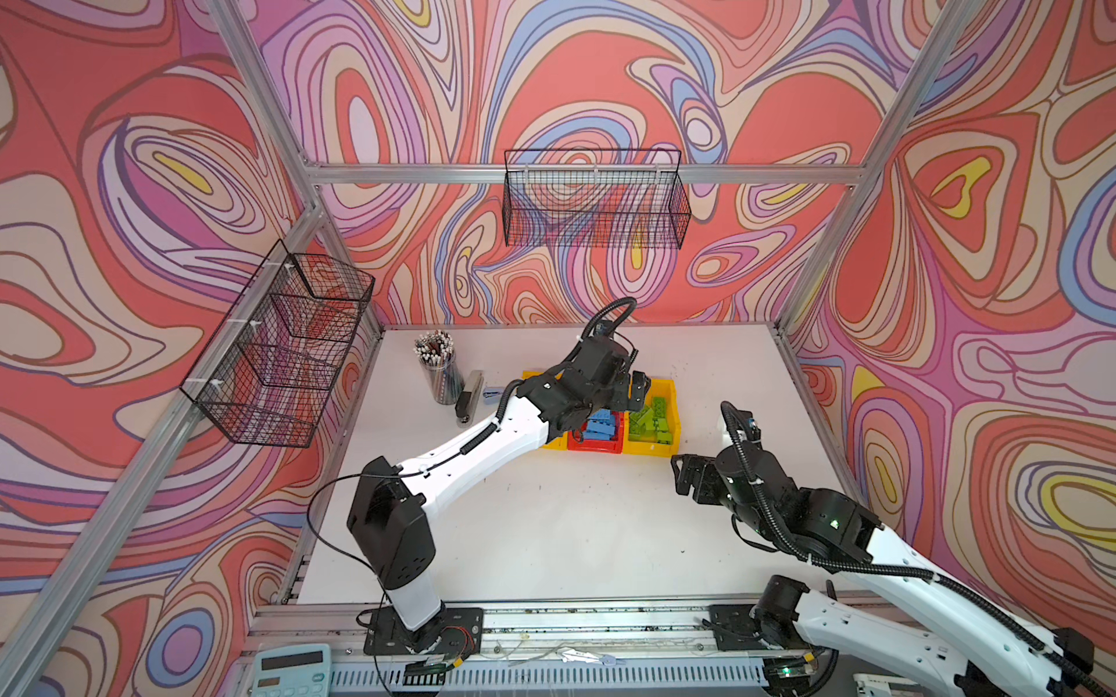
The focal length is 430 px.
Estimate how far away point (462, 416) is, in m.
1.008
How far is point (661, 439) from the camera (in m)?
0.956
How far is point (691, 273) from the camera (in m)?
1.171
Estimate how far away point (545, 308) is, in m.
1.247
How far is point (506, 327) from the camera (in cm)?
128.0
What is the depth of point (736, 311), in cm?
127.9
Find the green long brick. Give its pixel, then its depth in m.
(659, 405), 1.041 m
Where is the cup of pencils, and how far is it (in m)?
(435, 351), 0.940 m
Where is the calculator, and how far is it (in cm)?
(301, 670), 68.9 cm
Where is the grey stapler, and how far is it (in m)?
(465, 404), 1.004 m
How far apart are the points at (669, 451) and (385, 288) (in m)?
0.870
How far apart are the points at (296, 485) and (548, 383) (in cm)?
67.7
